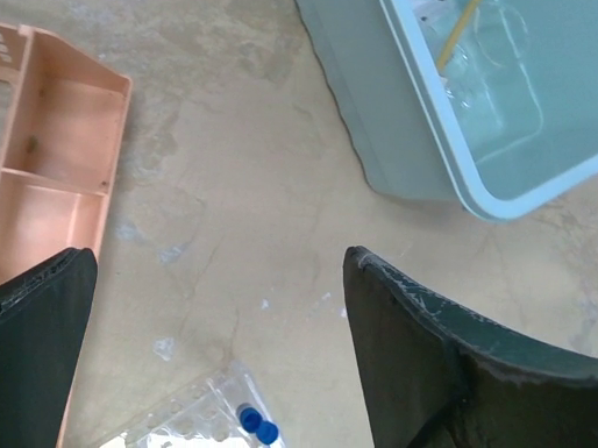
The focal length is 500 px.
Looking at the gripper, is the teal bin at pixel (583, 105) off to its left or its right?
right
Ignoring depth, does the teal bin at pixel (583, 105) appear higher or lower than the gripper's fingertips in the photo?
higher
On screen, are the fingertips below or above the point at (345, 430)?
above
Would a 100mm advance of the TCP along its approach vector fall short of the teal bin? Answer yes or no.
yes
